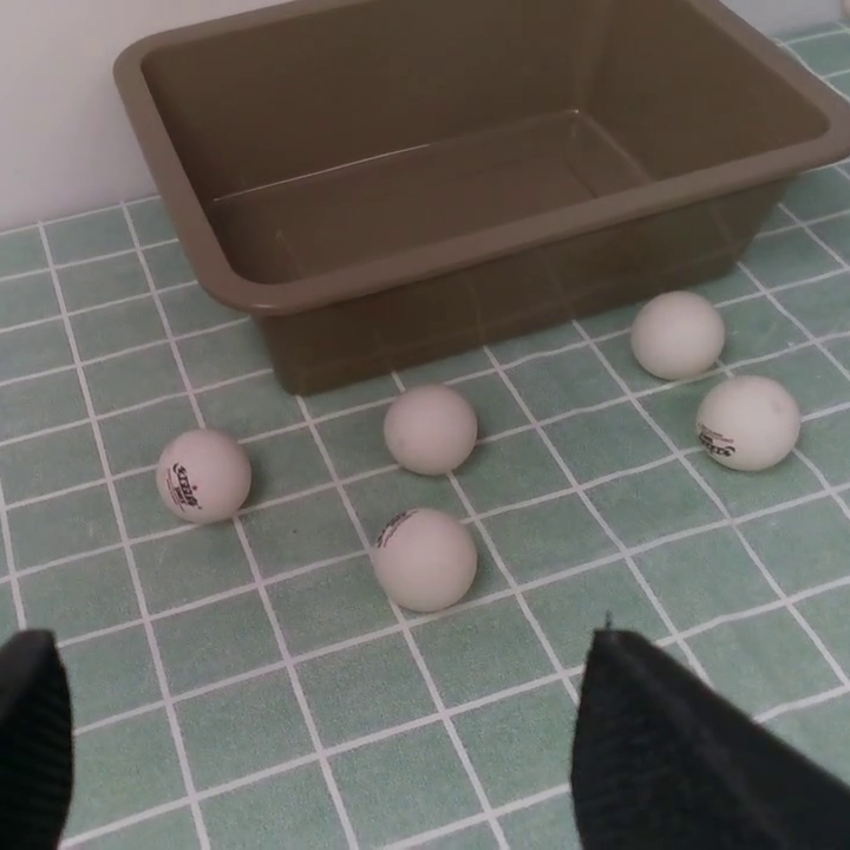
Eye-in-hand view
The span of the table tennis ball near (423, 550) from edge to edge is 3.9 cm.
